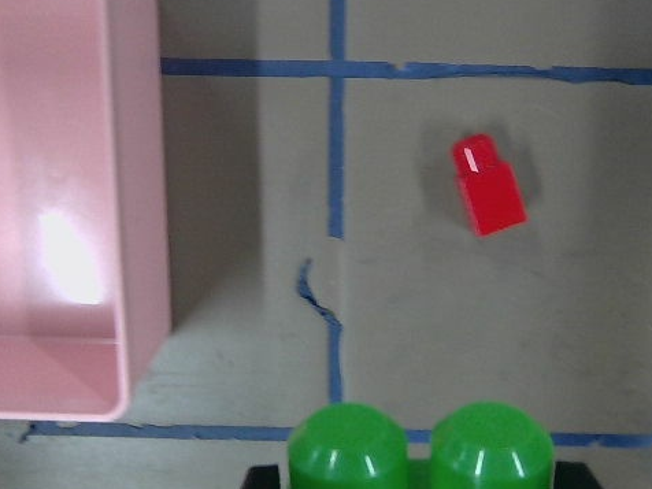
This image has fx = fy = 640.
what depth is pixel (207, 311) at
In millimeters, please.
423mm

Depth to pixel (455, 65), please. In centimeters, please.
38.9cm

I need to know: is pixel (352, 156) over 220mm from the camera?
yep

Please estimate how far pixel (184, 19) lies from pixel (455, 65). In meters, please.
0.166m

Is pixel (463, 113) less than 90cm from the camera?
yep

